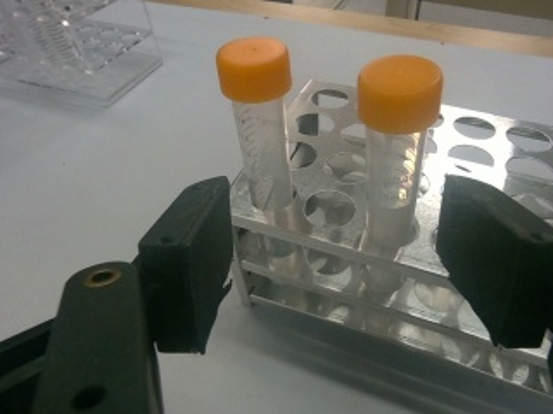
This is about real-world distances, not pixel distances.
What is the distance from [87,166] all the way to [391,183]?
0.240 m

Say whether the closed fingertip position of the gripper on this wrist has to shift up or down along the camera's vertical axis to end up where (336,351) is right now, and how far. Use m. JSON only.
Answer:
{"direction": "down", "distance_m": 0.062}

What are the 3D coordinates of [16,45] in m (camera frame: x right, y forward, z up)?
(-0.214, 0.329, 0.134)

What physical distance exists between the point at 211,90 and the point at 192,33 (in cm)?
12.4

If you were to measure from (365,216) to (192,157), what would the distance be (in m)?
0.176

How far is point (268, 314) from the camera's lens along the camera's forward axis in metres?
0.191

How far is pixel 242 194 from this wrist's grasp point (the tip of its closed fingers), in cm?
5.0

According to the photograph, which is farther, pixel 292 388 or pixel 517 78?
pixel 517 78

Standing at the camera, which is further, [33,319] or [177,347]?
[33,319]

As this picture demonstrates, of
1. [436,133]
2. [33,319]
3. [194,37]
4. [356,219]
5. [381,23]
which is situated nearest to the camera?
[356,219]

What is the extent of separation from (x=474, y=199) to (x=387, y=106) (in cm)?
3.0

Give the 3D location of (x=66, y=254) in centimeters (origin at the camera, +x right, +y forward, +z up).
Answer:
(-12.0, 22.7, -2.7)

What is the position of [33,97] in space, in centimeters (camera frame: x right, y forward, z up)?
(-21.3, 34.9, 9.7)

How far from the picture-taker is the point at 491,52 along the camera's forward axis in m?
0.356

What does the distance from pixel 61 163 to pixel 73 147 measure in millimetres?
18

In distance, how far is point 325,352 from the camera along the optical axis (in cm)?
17.6

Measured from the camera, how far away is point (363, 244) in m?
0.128

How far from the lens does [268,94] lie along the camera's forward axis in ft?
0.352

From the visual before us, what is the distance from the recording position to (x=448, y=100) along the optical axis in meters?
0.305

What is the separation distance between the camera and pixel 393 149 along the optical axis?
0.098 meters

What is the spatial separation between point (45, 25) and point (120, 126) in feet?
0.293

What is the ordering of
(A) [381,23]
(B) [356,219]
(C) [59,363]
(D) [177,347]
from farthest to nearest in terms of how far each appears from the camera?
(A) [381,23], (B) [356,219], (D) [177,347], (C) [59,363]

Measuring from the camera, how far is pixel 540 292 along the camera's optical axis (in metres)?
0.069

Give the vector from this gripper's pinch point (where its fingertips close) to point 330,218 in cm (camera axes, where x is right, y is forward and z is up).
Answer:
(0.2, 2.8, 0.2)

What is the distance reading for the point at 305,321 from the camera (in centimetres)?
18.7

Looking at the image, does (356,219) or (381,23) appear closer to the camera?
(356,219)

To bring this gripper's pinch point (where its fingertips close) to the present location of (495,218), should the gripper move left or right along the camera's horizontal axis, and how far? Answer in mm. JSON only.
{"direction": "right", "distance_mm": 27}
